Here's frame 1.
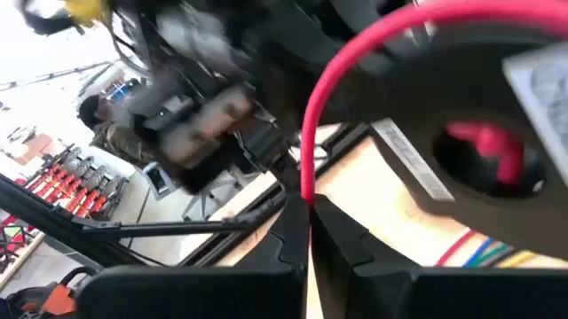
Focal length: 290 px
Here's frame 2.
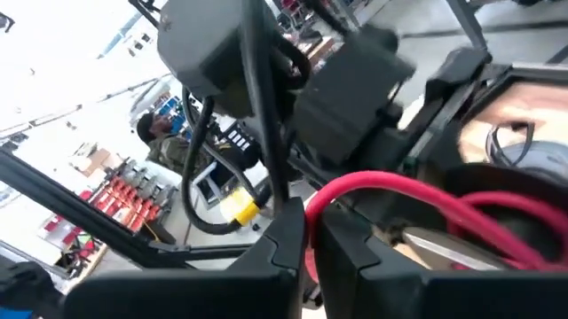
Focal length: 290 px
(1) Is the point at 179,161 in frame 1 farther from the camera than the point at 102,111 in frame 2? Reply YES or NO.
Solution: NO
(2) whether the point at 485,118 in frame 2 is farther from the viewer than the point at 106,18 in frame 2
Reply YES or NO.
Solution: NO
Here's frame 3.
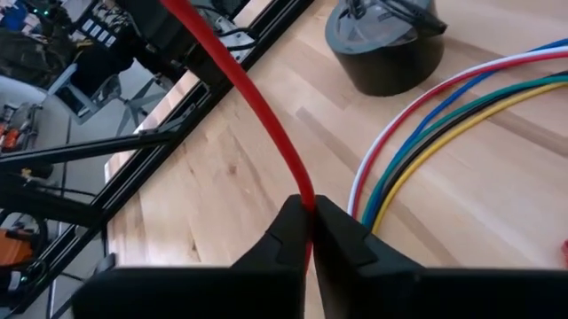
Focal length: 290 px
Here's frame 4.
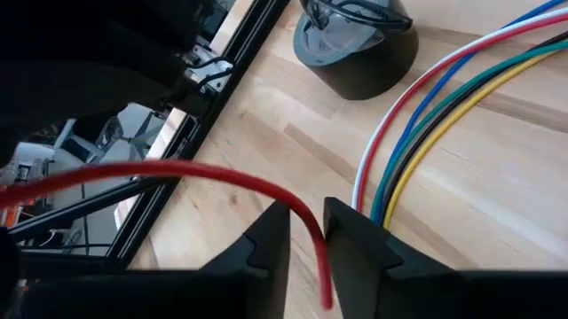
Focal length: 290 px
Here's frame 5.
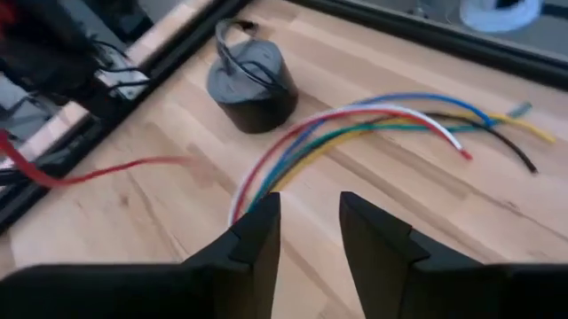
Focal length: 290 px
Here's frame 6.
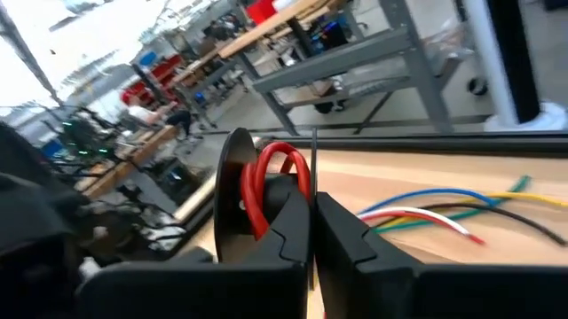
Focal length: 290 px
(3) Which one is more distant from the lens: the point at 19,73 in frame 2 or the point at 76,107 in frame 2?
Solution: point at 76,107 in frame 2
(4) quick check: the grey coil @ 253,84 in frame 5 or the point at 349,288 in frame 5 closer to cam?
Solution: point at 349,288 in frame 5
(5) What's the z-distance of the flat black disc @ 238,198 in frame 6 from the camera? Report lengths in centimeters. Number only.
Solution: 12
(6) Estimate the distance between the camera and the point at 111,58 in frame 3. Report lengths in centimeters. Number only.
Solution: 190
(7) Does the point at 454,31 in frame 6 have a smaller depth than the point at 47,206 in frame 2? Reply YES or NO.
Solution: NO
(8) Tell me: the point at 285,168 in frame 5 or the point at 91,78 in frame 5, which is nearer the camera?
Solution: point at 285,168 in frame 5
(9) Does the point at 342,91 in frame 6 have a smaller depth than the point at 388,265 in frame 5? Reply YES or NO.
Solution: NO
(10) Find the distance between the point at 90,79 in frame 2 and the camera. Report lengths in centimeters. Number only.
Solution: 420
